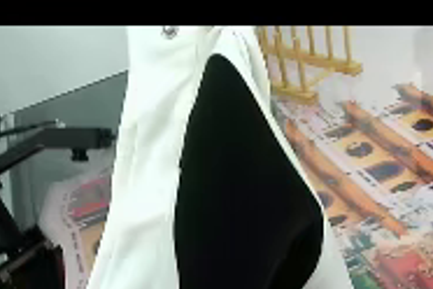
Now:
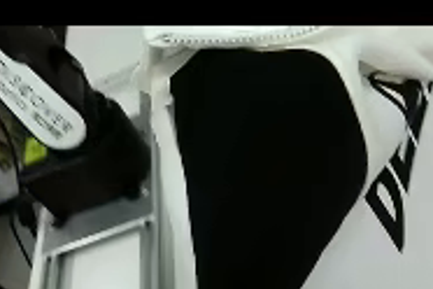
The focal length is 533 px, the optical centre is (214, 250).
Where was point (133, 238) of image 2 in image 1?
out of view
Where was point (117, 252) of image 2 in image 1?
out of view
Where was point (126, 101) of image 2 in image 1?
out of view
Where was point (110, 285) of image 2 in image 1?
out of view
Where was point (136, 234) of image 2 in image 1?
out of view
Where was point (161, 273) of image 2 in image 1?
out of view
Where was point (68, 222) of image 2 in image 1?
out of view
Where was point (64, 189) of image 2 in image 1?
out of view
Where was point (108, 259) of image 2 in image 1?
out of view
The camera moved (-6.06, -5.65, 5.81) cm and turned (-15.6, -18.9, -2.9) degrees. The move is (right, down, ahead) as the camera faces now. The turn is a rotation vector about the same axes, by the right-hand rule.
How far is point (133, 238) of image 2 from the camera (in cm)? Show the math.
Same point in image 1: out of view, so can't triangulate
Depth by eye: about 63.6 cm
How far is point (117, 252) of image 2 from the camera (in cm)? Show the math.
Same point in image 1: out of view, so can't triangulate
Depth by eye: about 63.6 cm
